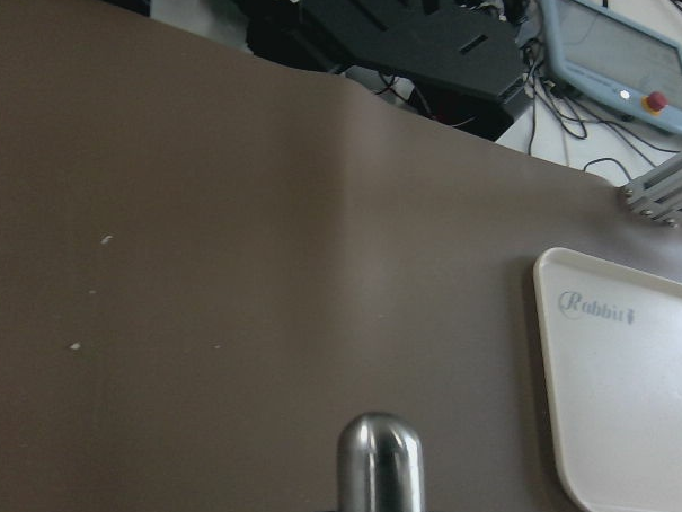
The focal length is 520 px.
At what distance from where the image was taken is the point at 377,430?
5.70 inches

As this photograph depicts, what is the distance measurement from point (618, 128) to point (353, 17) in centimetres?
51.1

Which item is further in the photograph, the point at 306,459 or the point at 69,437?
the point at 306,459

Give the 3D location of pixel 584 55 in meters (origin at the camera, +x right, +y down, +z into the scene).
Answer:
(0.367, -0.302, 0.789)

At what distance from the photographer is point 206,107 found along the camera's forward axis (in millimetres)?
403

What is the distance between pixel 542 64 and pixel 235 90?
546 mm

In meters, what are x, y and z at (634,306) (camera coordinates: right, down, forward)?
(0.275, 0.047, 0.489)

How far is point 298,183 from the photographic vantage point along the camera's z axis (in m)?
0.41

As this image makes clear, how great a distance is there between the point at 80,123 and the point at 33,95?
0.116 ft

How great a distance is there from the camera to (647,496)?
1.331 feet

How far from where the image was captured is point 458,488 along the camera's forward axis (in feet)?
1.16

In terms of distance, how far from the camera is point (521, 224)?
47.8 cm

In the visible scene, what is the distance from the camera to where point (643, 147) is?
31.15 inches

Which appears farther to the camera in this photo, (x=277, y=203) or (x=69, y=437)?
(x=277, y=203)

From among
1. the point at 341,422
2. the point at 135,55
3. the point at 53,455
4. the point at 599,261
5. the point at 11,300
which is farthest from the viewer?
the point at 599,261

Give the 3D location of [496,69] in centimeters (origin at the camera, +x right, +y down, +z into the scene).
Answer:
(15.7, -18.8, 53.0)

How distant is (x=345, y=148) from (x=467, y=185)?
11.9cm

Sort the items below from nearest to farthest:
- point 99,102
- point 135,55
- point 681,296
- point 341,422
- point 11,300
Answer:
point 11,300, point 341,422, point 99,102, point 135,55, point 681,296

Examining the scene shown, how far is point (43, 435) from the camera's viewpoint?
0.913 feet

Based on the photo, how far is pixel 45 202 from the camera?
0.33 meters

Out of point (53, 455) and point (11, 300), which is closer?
point (53, 455)

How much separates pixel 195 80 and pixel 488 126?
0.976 feet

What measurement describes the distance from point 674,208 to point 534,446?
1.005ft
